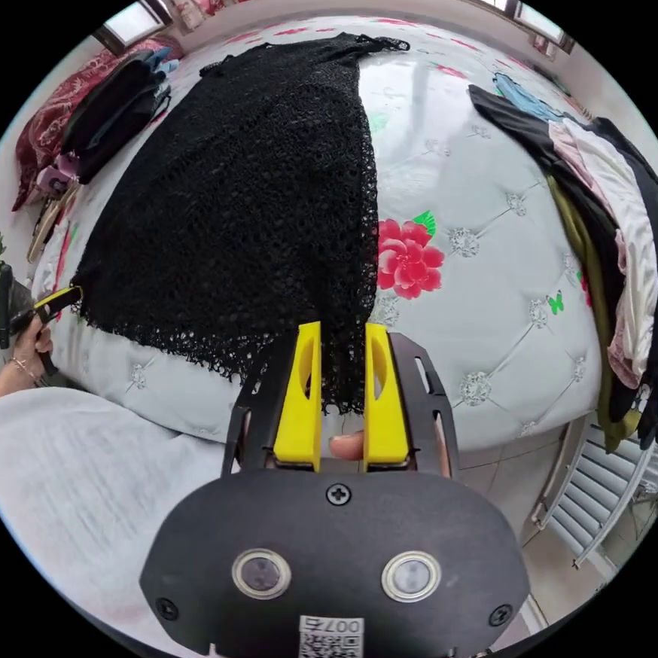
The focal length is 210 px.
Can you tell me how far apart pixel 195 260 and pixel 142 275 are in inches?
3.90

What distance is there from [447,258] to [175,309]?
0.300m

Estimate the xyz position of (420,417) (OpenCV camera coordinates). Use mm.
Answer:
(32, 31, 68)

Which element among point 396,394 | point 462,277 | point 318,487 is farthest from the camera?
point 462,277

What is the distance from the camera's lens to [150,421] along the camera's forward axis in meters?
0.212

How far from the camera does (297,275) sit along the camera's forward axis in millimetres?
191

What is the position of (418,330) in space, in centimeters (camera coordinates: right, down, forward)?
(8.3, 0.1, 18.6)

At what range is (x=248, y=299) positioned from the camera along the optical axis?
0.648 feet

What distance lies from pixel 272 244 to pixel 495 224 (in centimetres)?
24.9

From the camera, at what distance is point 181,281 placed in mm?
207

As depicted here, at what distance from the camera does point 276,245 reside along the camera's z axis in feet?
0.637

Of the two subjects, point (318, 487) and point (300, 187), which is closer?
point (318, 487)

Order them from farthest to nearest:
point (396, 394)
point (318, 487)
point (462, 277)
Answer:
point (462, 277), point (396, 394), point (318, 487)

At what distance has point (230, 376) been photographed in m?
0.200

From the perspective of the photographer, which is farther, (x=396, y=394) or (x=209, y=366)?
(x=209, y=366)

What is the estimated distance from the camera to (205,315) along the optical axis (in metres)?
0.204

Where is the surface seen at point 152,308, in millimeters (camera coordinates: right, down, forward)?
(-221, -27, 213)

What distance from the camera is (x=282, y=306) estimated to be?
7.60 inches

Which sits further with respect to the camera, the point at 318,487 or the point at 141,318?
the point at 141,318

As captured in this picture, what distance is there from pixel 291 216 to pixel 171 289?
163 millimetres

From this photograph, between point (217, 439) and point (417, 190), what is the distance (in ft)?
1.164

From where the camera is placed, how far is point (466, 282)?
183 mm

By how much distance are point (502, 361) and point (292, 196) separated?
0.275 metres
